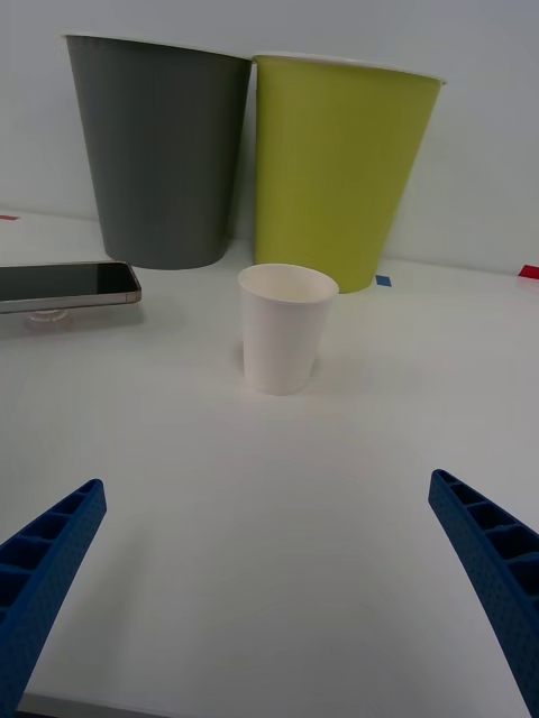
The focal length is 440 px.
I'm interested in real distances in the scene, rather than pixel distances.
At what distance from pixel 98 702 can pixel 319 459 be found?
0.167m

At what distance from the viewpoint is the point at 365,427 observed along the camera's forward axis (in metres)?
0.315

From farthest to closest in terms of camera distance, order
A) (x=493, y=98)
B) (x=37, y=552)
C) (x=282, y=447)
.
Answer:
(x=493, y=98) → (x=282, y=447) → (x=37, y=552)

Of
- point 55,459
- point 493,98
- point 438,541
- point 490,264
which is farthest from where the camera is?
point 490,264

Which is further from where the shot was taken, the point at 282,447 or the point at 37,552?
the point at 282,447

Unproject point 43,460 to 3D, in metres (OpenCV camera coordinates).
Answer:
(-0.132, 0.059, 0.257)

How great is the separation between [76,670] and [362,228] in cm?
45.0

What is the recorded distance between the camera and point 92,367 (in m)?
0.344

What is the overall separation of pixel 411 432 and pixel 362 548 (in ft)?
0.369

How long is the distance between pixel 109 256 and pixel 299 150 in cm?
27.2

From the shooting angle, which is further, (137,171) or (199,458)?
(137,171)

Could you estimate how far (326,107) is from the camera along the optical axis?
0.408m

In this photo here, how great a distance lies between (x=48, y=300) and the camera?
35.1cm

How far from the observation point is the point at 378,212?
483 millimetres

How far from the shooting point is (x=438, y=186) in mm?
607

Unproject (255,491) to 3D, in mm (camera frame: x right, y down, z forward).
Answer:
(-7, 76, 255)

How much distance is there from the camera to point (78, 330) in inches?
15.33

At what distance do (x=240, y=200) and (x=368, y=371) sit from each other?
37.2 centimetres

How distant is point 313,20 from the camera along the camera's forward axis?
513 millimetres

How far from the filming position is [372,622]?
0.646 ft

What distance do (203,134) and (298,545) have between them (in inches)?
16.33

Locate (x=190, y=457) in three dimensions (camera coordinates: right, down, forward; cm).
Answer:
(-4.8, 6.0, 27.3)

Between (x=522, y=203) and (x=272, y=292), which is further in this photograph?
(x=522, y=203)
